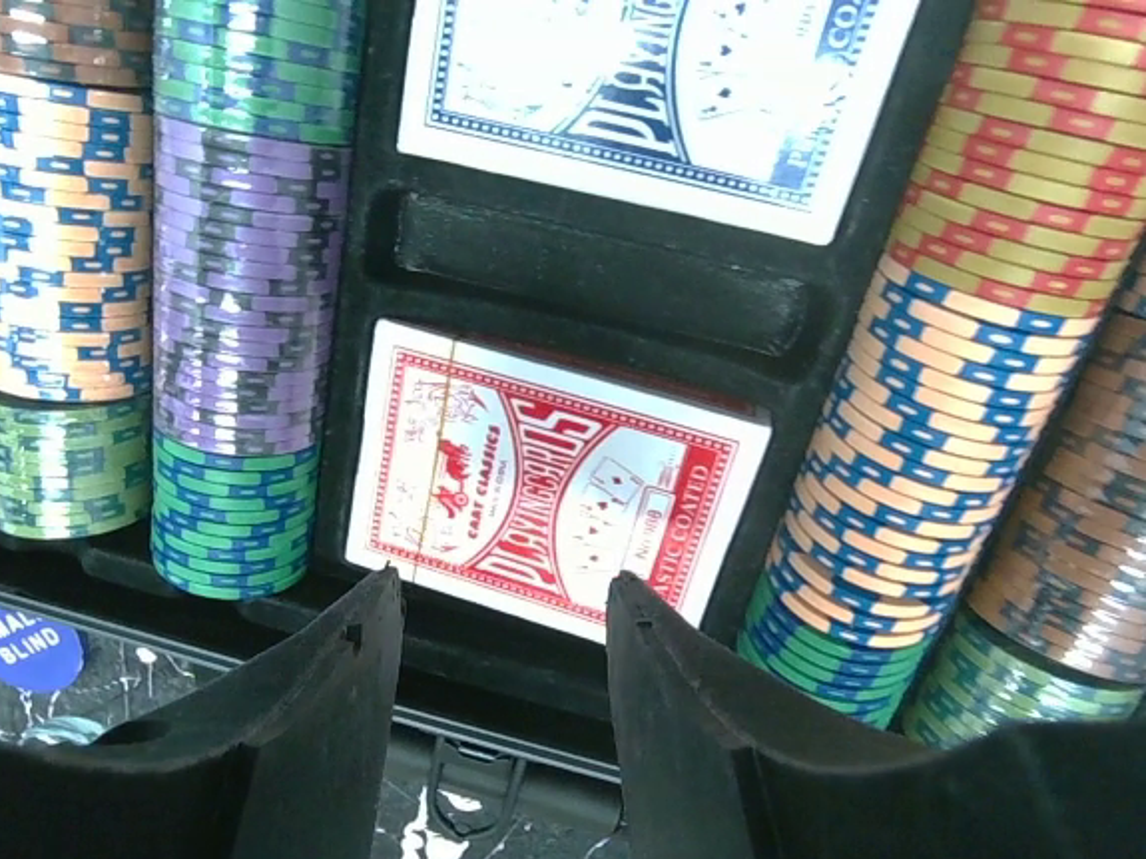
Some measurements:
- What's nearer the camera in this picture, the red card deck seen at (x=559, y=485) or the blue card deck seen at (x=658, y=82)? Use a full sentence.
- Of the red card deck seen at (x=559, y=485) and the blue card deck seen at (x=658, y=82), the shallower in depth is the blue card deck.
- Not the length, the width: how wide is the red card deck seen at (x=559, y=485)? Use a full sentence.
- Measured across, the red card deck seen at (x=559, y=485) comes to 9 cm.
